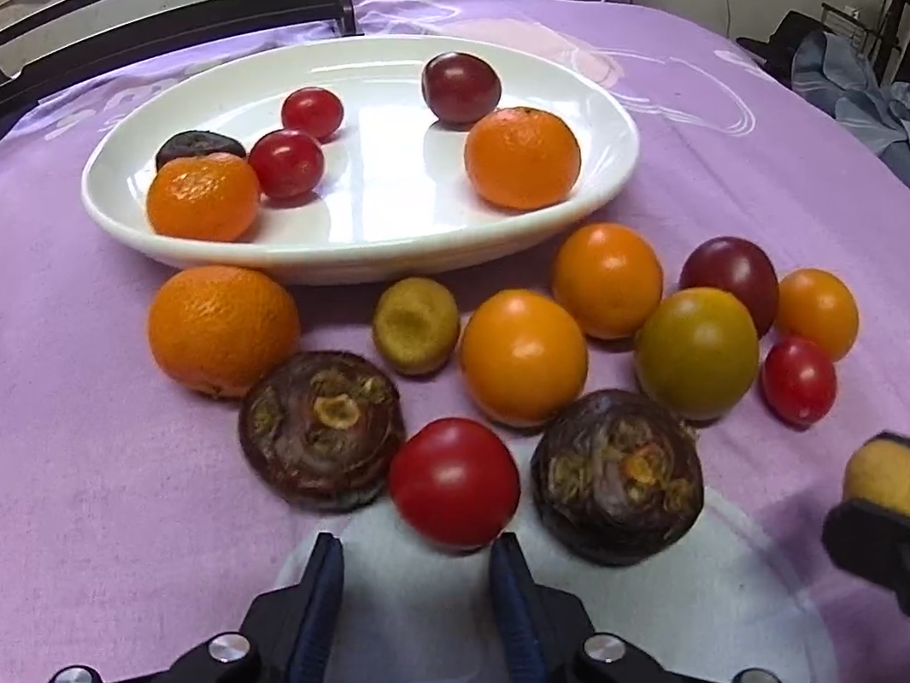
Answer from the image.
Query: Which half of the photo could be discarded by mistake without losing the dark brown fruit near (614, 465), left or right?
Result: left
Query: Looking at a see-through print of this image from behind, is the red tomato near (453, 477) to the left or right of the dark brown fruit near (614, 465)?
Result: right
